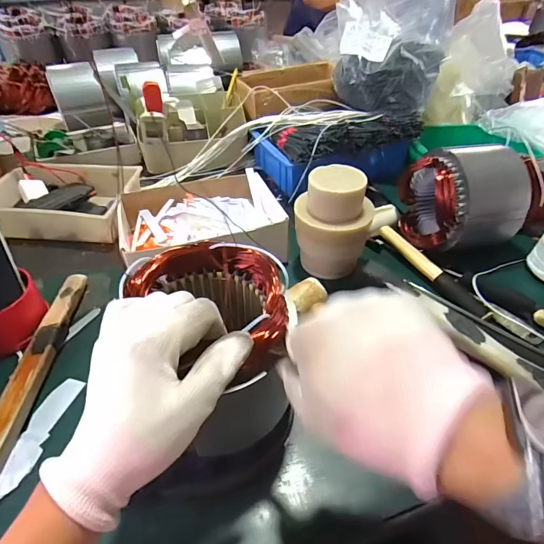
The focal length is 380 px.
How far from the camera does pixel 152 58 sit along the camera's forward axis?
131.3cm

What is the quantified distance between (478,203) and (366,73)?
35.7 cm

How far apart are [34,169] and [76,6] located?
1.093m

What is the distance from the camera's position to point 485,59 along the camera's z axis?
949 mm

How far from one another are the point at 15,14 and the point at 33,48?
0.725ft

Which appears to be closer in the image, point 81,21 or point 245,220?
point 245,220

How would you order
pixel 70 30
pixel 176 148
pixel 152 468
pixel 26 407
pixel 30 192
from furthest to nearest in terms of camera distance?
pixel 70 30
pixel 176 148
pixel 30 192
pixel 26 407
pixel 152 468

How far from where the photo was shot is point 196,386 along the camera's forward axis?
0.227m

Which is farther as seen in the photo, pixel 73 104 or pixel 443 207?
pixel 73 104

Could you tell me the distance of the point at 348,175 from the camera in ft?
1.665

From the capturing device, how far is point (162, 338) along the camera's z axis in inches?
9.11

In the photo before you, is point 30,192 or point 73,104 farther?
point 73,104

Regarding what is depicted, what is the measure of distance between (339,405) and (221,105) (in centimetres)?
84.9

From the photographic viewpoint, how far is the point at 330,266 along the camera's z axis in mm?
574

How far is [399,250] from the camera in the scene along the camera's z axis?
0.613 meters

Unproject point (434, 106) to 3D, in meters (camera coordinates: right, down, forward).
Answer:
(0.387, -0.394, 0.905)

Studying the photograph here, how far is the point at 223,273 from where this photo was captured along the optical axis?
14.75 inches

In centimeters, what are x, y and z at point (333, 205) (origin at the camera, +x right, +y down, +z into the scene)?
(8.1, -8.6, 49.7)

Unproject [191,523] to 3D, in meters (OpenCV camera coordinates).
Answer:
(-0.073, 0.230, 0.343)

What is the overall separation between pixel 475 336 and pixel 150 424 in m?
0.403

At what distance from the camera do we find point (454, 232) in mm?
552

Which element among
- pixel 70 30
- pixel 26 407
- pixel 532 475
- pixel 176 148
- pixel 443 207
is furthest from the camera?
pixel 70 30

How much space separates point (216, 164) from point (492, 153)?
1.709ft
